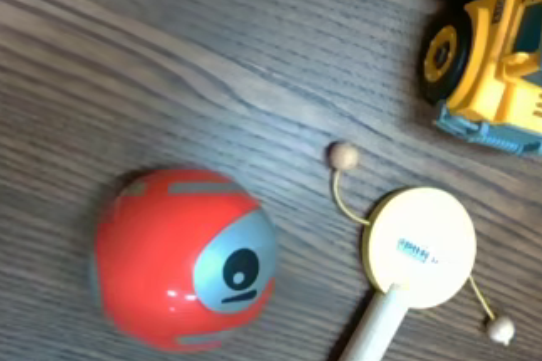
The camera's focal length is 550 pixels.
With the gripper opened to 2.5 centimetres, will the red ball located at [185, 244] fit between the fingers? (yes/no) No.
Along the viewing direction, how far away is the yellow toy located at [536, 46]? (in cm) Approx. 17.6 centimetres.
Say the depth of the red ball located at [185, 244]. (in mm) Approx. 153 millimetres.
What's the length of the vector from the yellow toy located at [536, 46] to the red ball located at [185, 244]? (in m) Approx. 0.126 metres.
